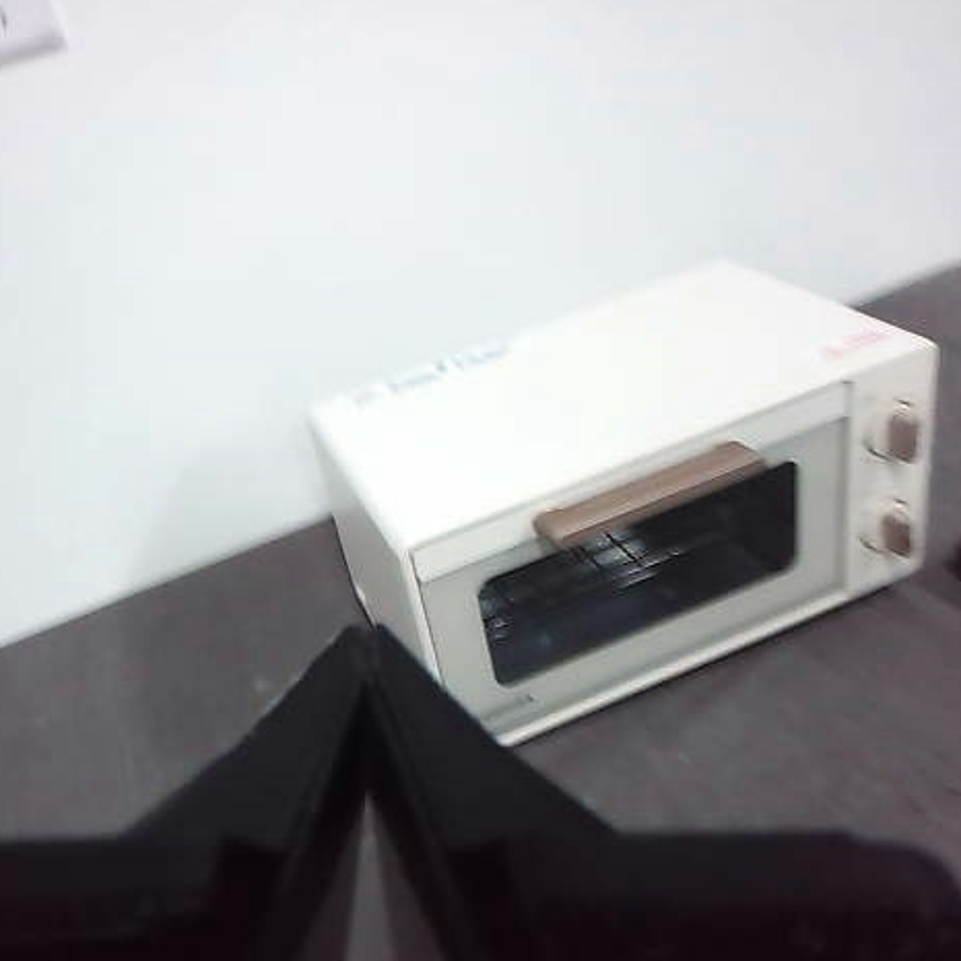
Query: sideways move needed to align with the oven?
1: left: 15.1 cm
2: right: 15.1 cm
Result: 2
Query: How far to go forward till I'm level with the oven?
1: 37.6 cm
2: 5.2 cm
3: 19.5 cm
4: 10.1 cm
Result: 1
